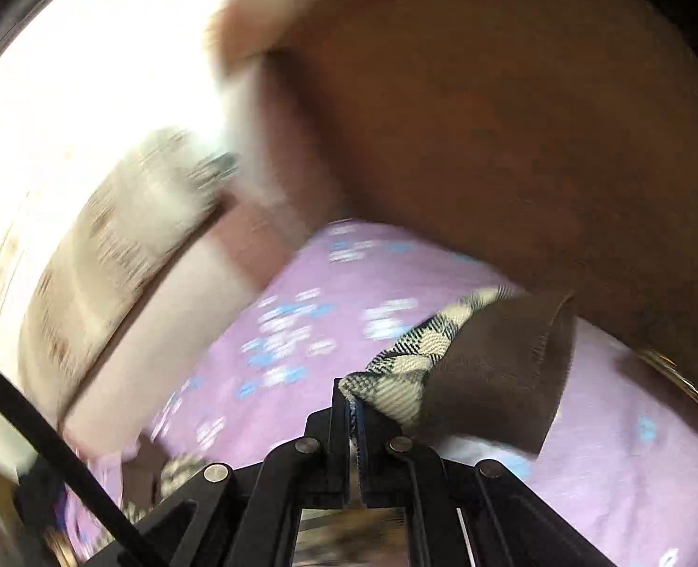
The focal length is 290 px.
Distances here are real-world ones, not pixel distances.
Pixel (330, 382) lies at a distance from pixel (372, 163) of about 31.5 cm.
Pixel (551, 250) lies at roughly 22.6 cm from the camera.
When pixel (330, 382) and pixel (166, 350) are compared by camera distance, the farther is pixel (166, 350).
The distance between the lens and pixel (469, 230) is 31.8 cm.
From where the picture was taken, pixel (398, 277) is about 35.2 cm away.
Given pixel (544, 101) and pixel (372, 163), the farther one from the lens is pixel (372, 163).
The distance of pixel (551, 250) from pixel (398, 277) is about 18.4 cm.
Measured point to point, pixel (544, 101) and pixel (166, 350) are 62.9 cm apart.
